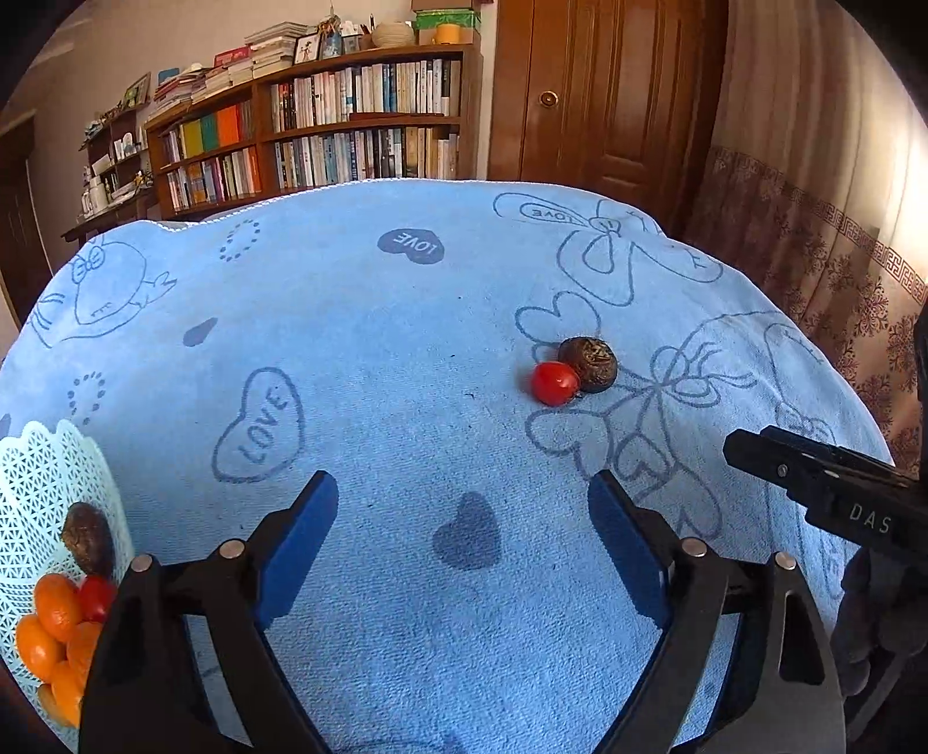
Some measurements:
Does the small red tomato at <555, 383> have a width above 1.4cm? Yes or no?
Yes.
left or right: which way does the blue cloth at <365, 333> go to reach the small red tomato at <555, 383>?
right
Horizontally in the image, is the blue cloth at <365, 333> on the left or the right of the brown wrinkled fruit at <591, 357>?
left
